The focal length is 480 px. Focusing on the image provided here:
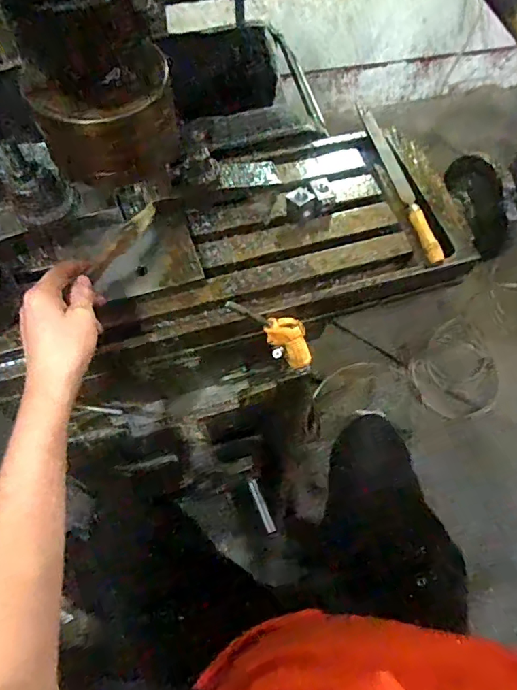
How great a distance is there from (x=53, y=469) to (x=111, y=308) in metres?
0.20

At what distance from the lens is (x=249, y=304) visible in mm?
560

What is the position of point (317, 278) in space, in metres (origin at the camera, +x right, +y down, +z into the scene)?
(0.070, -0.078, 0.569)

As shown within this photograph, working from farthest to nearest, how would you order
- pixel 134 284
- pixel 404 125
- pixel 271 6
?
pixel 404 125, pixel 271 6, pixel 134 284

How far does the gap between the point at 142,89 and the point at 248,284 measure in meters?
0.22

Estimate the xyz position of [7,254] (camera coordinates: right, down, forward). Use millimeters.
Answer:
(-283, -101, 541)

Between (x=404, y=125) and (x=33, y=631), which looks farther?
(x=404, y=125)

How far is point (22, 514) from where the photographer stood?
33.9 cm

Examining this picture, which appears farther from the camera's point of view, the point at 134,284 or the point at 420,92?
the point at 420,92

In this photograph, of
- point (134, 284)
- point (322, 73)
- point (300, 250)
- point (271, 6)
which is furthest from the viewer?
point (322, 73)

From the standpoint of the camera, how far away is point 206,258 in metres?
0.56

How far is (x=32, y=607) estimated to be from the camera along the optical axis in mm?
324

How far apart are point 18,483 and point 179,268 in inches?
10.69

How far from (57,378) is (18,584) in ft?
0.49

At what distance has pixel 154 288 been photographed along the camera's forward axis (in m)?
0.52

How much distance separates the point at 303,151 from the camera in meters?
0.64

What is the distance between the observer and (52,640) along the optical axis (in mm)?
331

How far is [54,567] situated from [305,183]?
481 mm

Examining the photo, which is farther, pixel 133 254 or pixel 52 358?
pixel 133 254

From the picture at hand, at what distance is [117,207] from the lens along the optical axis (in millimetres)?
541

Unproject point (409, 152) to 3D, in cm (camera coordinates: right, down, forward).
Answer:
(20.6, -26.2, 65.4)

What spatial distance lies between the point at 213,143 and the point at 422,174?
0.912 ft

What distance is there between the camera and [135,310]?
523 mm
